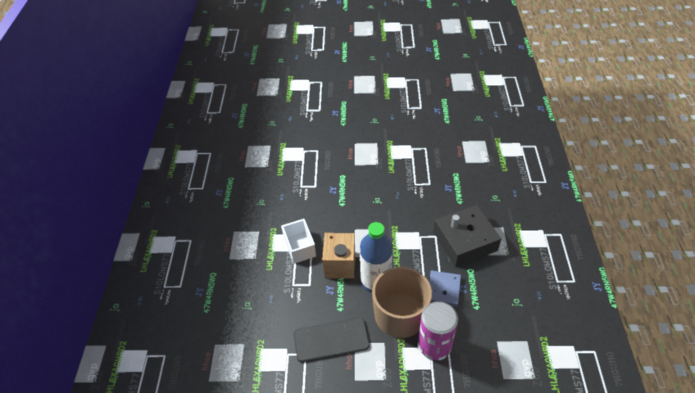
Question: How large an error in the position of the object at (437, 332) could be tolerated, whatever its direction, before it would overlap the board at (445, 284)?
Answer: 6.1 centimetres

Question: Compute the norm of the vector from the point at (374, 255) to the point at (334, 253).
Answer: 11.6 centimetres

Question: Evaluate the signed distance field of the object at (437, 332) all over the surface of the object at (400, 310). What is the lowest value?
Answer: 0.5 centimetres

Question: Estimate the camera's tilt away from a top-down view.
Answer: 40°

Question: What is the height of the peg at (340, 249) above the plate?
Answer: 1.1 centimetres

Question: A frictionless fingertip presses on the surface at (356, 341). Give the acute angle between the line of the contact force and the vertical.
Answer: 0°

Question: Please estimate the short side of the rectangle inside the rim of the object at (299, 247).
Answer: 4.8 centimetres

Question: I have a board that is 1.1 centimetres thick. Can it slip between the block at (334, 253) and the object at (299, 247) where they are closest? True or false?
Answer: true

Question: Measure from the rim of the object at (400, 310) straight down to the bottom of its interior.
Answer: 8.9 centimetres

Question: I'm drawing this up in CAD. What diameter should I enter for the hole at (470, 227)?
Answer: 1.9 centimetres

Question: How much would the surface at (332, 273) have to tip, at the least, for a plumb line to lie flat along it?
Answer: 0°

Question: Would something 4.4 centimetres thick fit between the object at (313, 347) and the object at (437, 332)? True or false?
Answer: true

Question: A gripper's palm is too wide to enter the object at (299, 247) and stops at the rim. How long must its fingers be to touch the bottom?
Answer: 4.4 centimetres

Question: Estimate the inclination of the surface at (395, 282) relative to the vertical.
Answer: 3°

